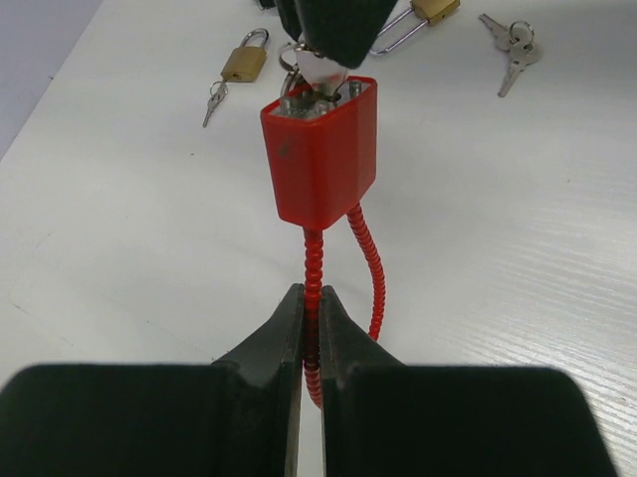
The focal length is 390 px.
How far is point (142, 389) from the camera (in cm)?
3.3
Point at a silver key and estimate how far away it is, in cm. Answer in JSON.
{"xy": [525, 55], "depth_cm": 25.7}
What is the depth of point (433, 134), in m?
0.265
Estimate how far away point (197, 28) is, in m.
0.423
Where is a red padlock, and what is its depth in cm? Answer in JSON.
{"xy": [319, 141], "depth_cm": 8.7}
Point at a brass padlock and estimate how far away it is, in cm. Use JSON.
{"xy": [244, 65], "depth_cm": 35.2}
